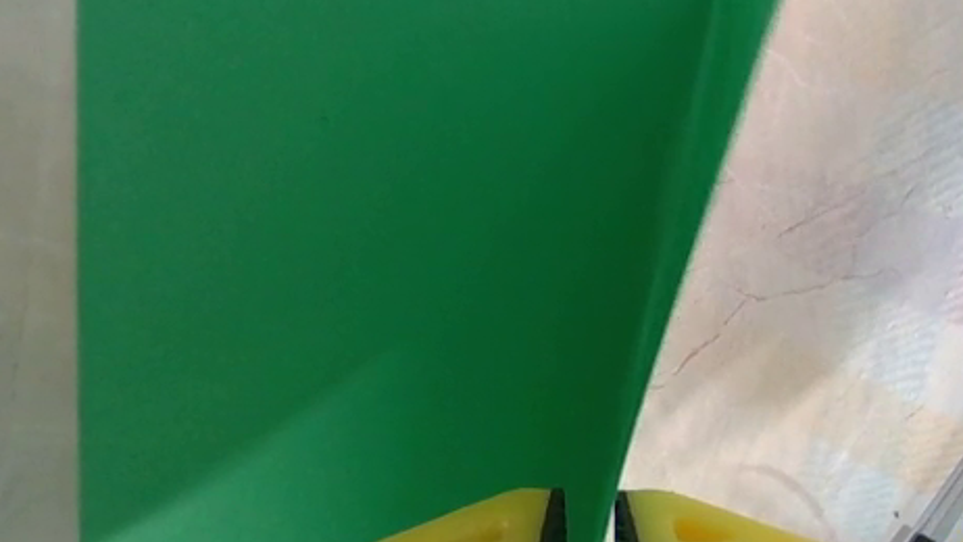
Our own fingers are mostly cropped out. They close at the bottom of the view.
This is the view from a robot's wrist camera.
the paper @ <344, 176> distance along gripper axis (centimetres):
1.9
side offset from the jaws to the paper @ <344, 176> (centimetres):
2.8 left
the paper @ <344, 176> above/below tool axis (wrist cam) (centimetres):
3.5 up
